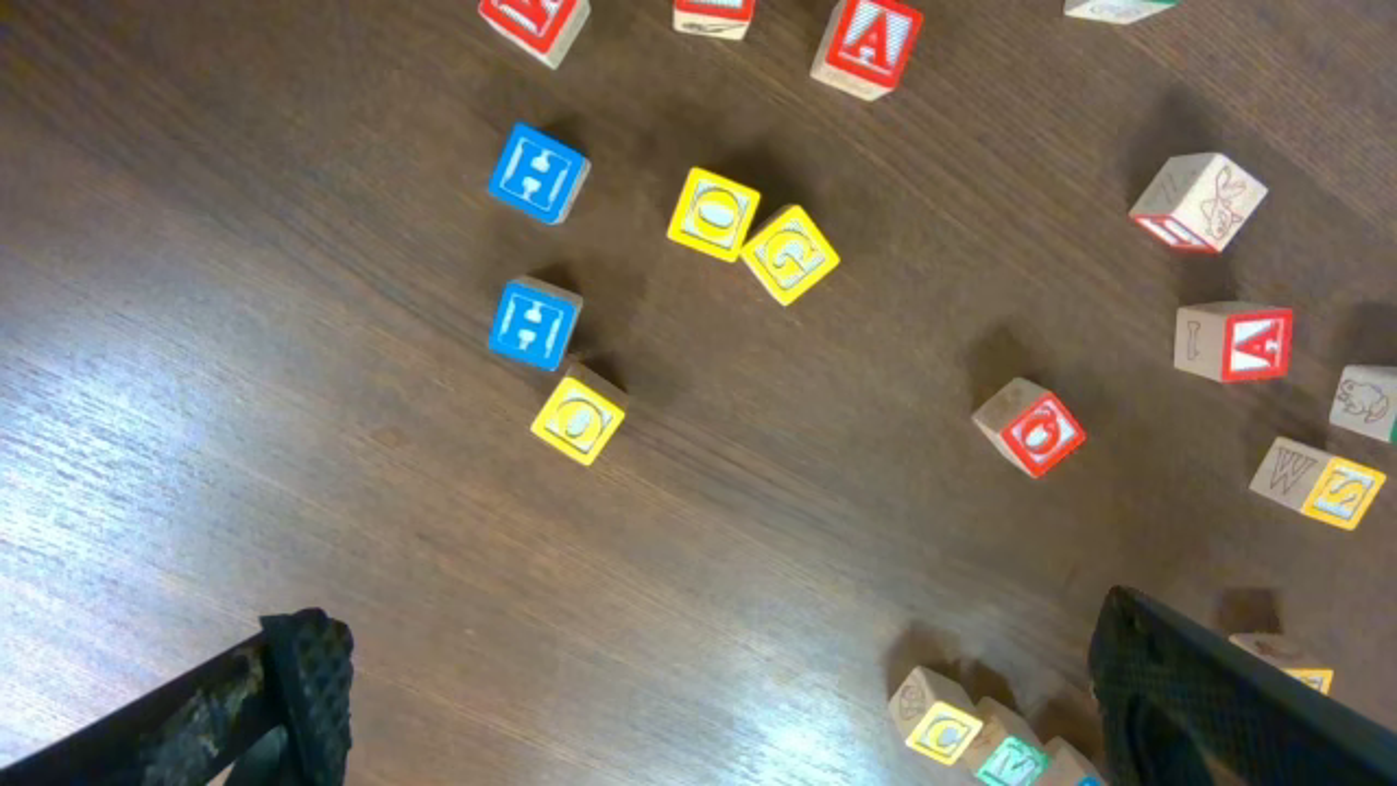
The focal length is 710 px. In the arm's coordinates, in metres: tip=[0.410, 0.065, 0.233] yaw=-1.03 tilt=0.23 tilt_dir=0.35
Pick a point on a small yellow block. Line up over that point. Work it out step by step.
Small yellow block: pixel (714, 210)
Where the gripper would land: (674, 350)
Gap right in the picture ≈ 0.015 m
Gap up in the picture ≈ 0.062 m
Picture right, in the arm's axes = (cos(yaw), sin(yaw)) = (cos(-1.03), sin(-1.03)) = (0.515, -0.857)
Picture up, in the arm's axes = (-sin(yaw), cos(yaw)) = (0.857, 0.515)
Move = gap right * picture right + gap up * picture up = 0.015 * (0.515, -0.857) + 0.062 * (0.857, 0.515) = (0.061, 0.019) m
Target = tip + move = (0.410, 0.065) + (0.061, 0.019) = (0.471, 0.084) m
Length of the move = sqrt(0.061^2 + 0.019^2) = 0.064 m
Lined up before moving (within 0.02 m)? 0.064 >= 0.02, so no
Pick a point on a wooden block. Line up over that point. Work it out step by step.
Wooden block: pixel (1201, 199)
Where the gripper would land: (674, 350)
Gap right in the picture ≈ 0.219 m
Gap up in the picture ≈ 0.070 m
Picture right, in the arm's axes = (cos(yaw), sin(yaw)) = (cos(-1.03), sin(-1.03)) = (0.515, -0.857)
Picture up, in the arm's axes = (-sin(yaw), cos(yaw)) = (0.857, 0.515)
Move = gap right * picture right + gap up * picture up = 0.219 * (0.515, -0.857) + 0.070 * (0.857, 0.515) = (0.173, -0.152) m
Target = tip + move = (0.410, 0.065) + (0.173, -0.152) = (0.583, -0.087) m
Length of the move = sqrt(0.173^2 + (-0.152)^2) = 0.230 m
Lined up before moving (within 0.02 m)? 0.230 >= 0.02, so no
